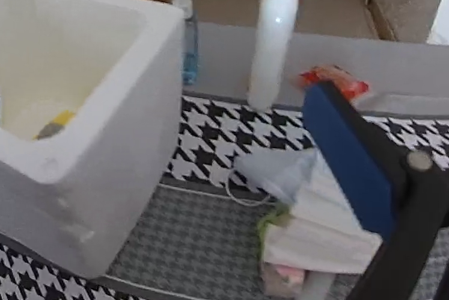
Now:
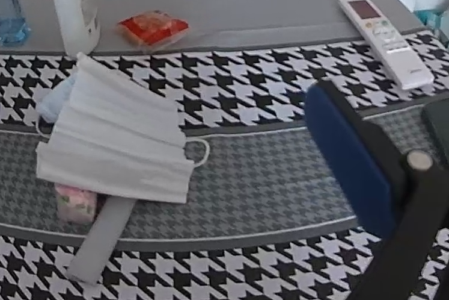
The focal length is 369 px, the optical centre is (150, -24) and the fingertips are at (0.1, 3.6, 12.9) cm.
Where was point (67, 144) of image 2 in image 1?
[304, 229]
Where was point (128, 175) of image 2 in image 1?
[341, 252]
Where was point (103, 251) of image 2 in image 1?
out of view
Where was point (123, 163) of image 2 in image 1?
[339, 242]
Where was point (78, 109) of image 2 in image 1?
[313, 191]
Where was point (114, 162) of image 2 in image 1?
[333, 242]
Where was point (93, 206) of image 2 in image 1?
[301, 283]
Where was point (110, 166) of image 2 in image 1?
[330, 246]
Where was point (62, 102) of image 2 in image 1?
[296, 181]
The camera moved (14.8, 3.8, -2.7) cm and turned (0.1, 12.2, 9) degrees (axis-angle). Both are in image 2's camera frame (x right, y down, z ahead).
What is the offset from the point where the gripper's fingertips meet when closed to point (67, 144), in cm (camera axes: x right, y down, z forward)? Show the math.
In image 1: (304, 229)
Lens distortion: too large to triangulate
Depth by eye: about 24.2 cm
Right of the camera: about -6.0 cm
Down from the camera: about 12.1 cm
From the fingertips = (right, down, depth) - fingertips = (-6.0, 12.1, 24.2) - (0.1, 3.6, 12.9) = (-6.1, 8.5, 11.3) cm
Between the fingers? no
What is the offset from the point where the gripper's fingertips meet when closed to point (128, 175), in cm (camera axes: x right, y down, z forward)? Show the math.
In image 1: (341, 252)
Lens distortion: too large to triangulate
Depth by eye: about 24.8 cm
Right of the camera: about -1.7 cm
Down from the camera: about 14.9 cm
From the fingertips = (right, down, depth) - fingertips = (-1.7, 14.9, 24.8) - (0.1, 3.6, 12.9) = (-1.8, 11.3, 11.9) cm
Between the fingers? no
